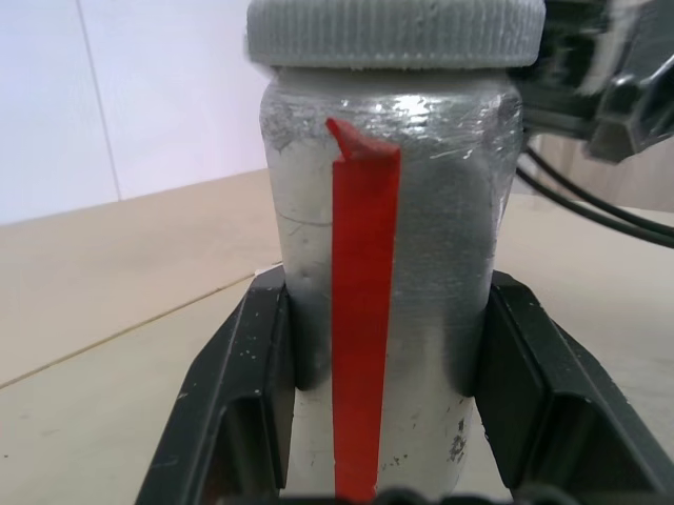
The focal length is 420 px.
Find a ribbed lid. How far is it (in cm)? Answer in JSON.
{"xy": [395, 31], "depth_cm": 5.6}
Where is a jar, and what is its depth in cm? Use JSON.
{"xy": [391, 263], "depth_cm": 6.4}
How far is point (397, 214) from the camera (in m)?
0.062
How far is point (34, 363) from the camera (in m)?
0.234
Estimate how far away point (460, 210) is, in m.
0.063
